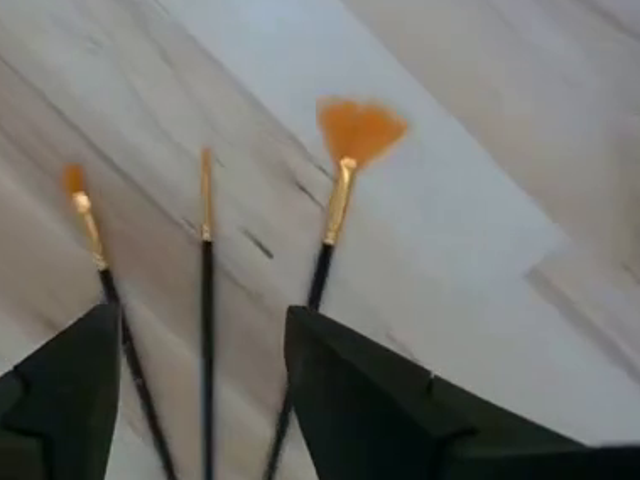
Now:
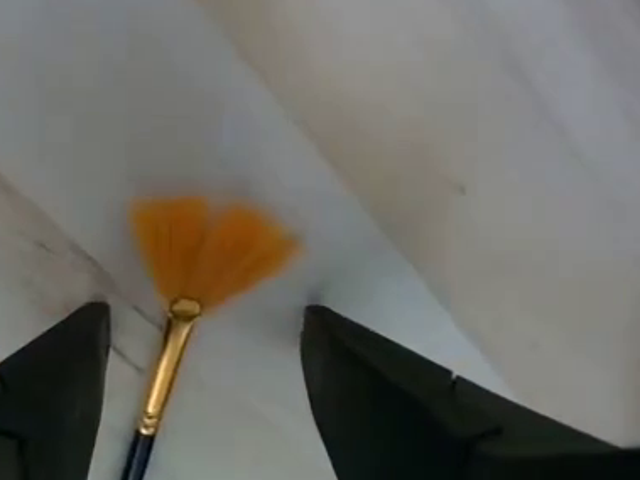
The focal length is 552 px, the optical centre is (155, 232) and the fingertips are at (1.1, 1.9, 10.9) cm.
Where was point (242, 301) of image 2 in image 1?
[380, 162]
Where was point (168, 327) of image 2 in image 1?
[337, 176]
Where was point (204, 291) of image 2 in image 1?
[358, 155]
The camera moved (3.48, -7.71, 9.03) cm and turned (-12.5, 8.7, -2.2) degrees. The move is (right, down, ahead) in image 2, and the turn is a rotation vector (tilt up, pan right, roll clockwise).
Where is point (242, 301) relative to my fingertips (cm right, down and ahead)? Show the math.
Same point in image 1: (380, 162)
Lens distortion: small
Without the rotation = (380, 162) rotated by (12.5, -8.7, 2.2) degrees = (300, 48)
Parallax in y = 48 - 301 = -253 px
Pixels from centre = 48 - 232 = -184 px
Depth = (focal length * move down - pixels from centre * move ahead) / parallax = (552 * (-7.71) - (-184) * 9.03) / (-253) = (-4255.92 - (-1661.52)) / (-253) = -2594.4 / (-253) = 10.3 cm
Right of the camera = (x - centre x) * depth / focal length = (242 - 155) * 10.3 / 552 = 1.6 cm
Down from the camera = (y - centre y) * depth / focal length = (301 - 232) * 10.3 / 552 = 1.3 cm
From the fingertips = (right, down, depth) - fingertips = (1.6, 1.3, 10.3) - (1.1, 1.9, 10.9) = (0.5, -0.6, -0.6) cm
Would the fingertips close on that exact spot? yes
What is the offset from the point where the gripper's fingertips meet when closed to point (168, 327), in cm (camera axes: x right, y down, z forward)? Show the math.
Same point in image 1: (337, 176)
Lens distortion: small
Without the rotation = (337, 176) rotated by (12.5, -8.7, 2.2) degrees = (258, 60)
Parallax in y = 60 - 327 = -267 px
Pixels from centre = 60 - 232 = -172 px
Depth = (focal length * move down - pixels from centre * move ahead) / parallax = (552 * (-7.71) - (-172) * 9.03) / (-267) = (-4255.92 - (-1553.16)) / (-267) = -2702.76 / (-267) = 10.1 cm
Right of the camera = (x - centre x) * depth / focal length = (168 - 155) * 10.1 / 552 = 0.2 cm
Down from the camera = (y - centre y) * depth / focal length = (327 - 232) * 10.1 / 552 = 1.7 cm
From the fingertips = (right, down, depth) - fingertips = (0.2, 1.7, 10.1) - (1.1, 1.9, 10.9) = (-0.9, -0.2, -0.8) cm
Would the fingertips close on that exact spot? yes
